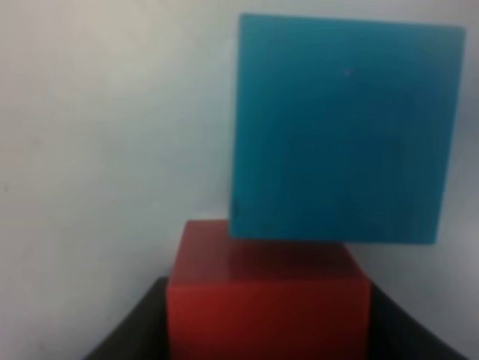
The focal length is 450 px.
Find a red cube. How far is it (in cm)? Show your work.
Location: (266, 299)
Opposite edges: (167, 289), (370, 289)
Span in pixels = 370 − 167 = 203 px
Physical span ≈ 4.5 cm
Depth = focal length × physical span / span in pixels = 450 × 4.5 / 203 = 10.0 cm
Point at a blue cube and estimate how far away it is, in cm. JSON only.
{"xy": [344, 128], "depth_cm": 8.3}
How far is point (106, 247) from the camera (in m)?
0.13
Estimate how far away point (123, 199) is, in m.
0.12
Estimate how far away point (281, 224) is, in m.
0.09
